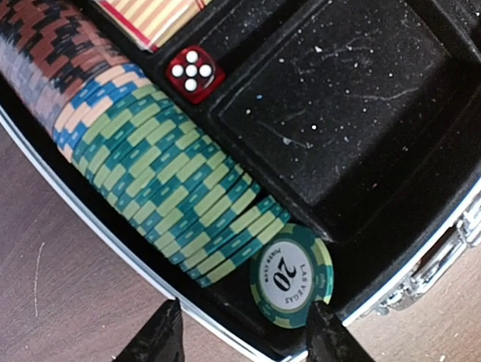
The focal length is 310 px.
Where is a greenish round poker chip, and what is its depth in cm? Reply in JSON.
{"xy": [292, 271], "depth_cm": 10.3}
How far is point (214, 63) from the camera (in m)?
0.103
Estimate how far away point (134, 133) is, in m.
0.084
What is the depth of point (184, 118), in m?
0.096
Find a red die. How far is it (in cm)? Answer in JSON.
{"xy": [192, 71], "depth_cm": 10.3}
